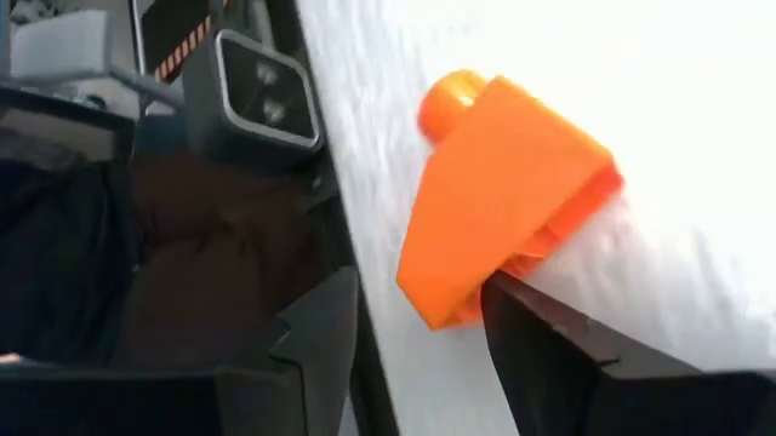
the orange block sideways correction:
2 cm right
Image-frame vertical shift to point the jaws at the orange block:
up
